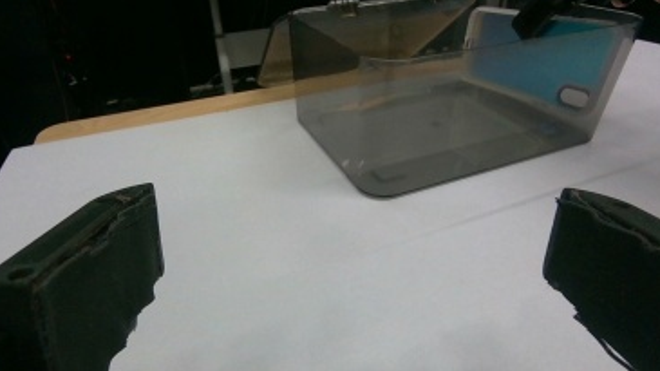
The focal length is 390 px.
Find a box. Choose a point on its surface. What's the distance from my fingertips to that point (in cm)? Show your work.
Where the fingertips would meet: pixel (352, 209), depth ≈ 11.2 cm
Box: pixel (436, 100), depth ≈ 24.4 cm
Ahead = object depth - fingertip depth = 24.4 - 11.2 = 13.2 cm
Right of the fingertips ≈ 6.5 cm
Down from the fingertips ≈ -6.0 cm
Straight-line distance = √(ahead² + right² + down²) = √(13.2² + 6.5² + (-6.0)²) = 15.9 cm
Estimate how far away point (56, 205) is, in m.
0.284
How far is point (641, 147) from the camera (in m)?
0.323
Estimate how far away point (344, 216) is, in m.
0.263
